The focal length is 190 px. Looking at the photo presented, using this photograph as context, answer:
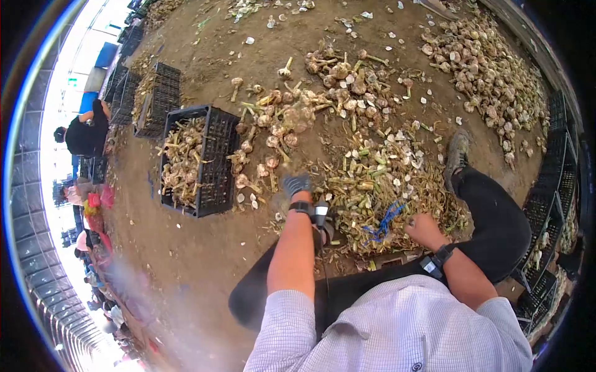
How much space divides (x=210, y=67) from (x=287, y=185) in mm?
832

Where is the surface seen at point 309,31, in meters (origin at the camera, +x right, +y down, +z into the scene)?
(0.043, -0.751, 0.649)

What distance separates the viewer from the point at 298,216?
457 millimetres

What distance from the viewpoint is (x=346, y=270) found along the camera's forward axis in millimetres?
723

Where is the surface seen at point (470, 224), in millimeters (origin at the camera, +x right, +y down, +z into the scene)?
(690, 127, 534)

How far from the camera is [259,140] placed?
29.46 inches

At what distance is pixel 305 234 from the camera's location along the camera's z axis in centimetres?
43.3

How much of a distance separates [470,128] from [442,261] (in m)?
0.568

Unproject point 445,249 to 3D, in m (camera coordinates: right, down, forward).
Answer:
(0.338, 0.132, 0.333)

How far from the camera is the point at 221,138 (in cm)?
69.4

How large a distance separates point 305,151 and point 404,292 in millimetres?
572

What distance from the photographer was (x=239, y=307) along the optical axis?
36.0cm

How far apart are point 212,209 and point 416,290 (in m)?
0.740

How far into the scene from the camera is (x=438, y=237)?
36.6 centimetres

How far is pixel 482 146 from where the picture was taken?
48.9 cm

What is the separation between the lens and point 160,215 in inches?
39.22

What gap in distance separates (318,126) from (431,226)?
1.687 feet

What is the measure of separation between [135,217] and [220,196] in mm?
1074
